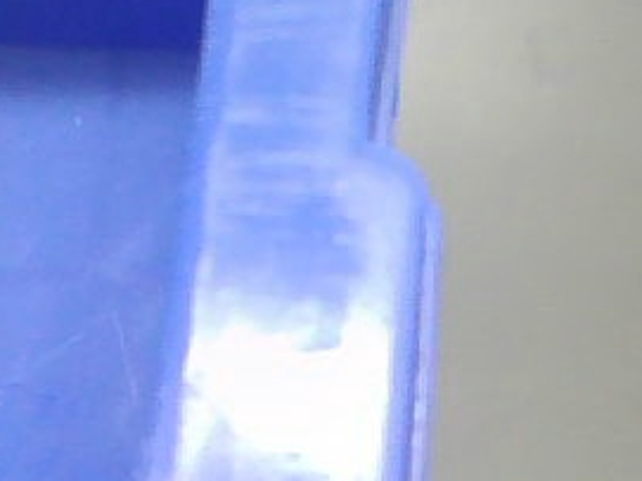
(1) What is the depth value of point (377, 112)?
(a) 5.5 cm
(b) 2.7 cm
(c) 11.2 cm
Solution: (c)
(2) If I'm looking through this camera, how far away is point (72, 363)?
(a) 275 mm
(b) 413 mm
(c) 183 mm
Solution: (a)
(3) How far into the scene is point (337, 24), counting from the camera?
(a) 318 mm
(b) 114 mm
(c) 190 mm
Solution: (b)
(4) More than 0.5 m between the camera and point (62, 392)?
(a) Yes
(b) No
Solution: (b)
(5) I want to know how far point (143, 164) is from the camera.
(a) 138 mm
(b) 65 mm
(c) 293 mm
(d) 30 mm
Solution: (c)
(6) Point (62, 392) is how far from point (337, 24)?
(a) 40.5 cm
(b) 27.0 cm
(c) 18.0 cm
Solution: (c)
